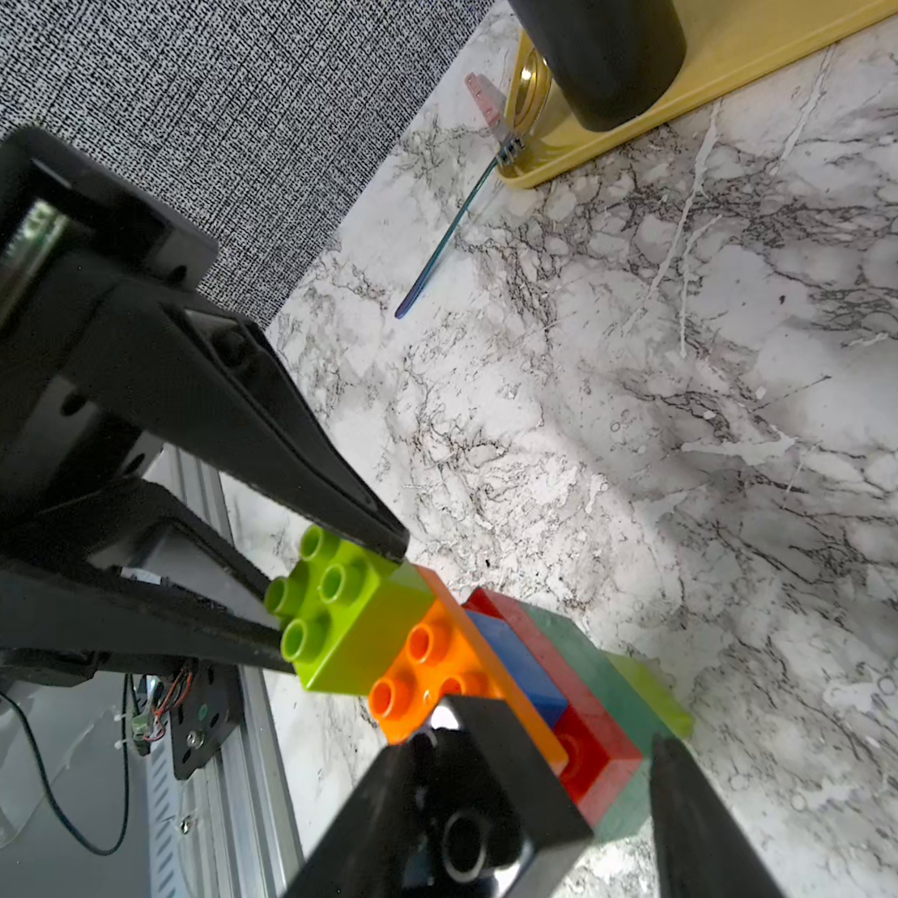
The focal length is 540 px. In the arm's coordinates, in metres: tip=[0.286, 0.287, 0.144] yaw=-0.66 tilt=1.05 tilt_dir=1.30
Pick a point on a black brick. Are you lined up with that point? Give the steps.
Black brick: at (486, 808)
Going straight down, the gripper lands at: (533, 781)
Offset right in the picture: about 0.000 m
Offset up in the picture: about -0.003 m
Picture right, in the arm's axes = (cos(yaw), sin(yaw)) = (cos(-0.66), sin(-0.66)) = (0.790, -0.613)
Picture up, in the arm's axes = (-sin(yaw), cos(yaw)) = (0.613, 0.790)
Move = offset right * picture right + offset up * picture up = 0.000 * (0.790, -0.613) + (-0.003) * (0.613, 0.790) = (-0.002, -0.002) m
New position = tip + move = (0.286, 0.287) + (-0.002, -0.002) = (0.284, 0.285) m
Length of the move = sqrt((-0.002)^2 + (-0.002)^2) = 0.003 m
Lined up (within 0.02 m)? 0.003 < 0.02, so yes
